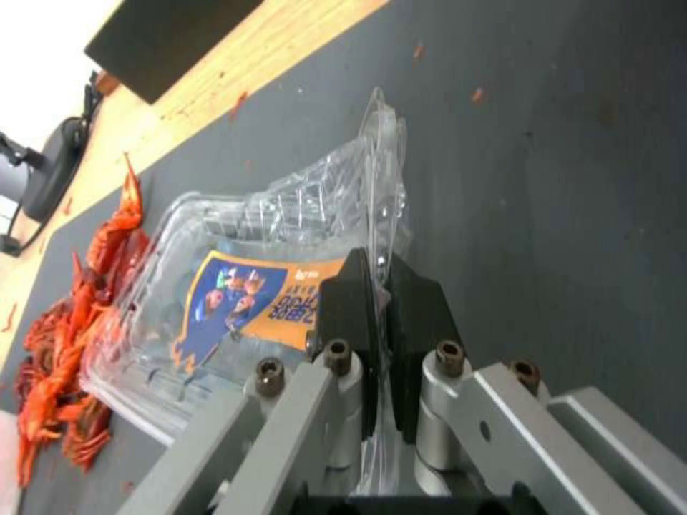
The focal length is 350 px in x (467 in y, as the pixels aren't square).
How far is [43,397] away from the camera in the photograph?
0.264m

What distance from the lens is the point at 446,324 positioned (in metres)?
0.100

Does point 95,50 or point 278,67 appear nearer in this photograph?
point 278,67

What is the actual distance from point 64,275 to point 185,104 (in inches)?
9.49

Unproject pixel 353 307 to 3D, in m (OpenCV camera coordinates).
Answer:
(0.003, 0.011, 0.105)

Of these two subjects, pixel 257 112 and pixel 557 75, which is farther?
pixel 257 112

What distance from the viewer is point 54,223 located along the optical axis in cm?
54.2

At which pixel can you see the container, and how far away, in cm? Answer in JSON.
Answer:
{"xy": [286, 207], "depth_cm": 19.9}

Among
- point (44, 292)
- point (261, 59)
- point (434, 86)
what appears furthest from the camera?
point (44, 292)

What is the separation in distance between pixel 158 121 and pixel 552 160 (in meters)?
0.420

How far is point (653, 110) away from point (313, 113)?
18.3 centimetres

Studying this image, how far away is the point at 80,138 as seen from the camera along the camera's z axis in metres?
0.568

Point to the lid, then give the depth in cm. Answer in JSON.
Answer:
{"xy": [250, 300], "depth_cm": 18.4}

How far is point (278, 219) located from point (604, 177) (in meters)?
0.152

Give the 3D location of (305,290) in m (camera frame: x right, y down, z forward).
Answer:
(-0.019, 0.011, 0.167)

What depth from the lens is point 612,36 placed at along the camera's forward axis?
14.2 centimetres

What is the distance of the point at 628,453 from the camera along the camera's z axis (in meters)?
0.064

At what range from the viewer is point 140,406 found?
217 millimetres

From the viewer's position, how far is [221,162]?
294 millimetres
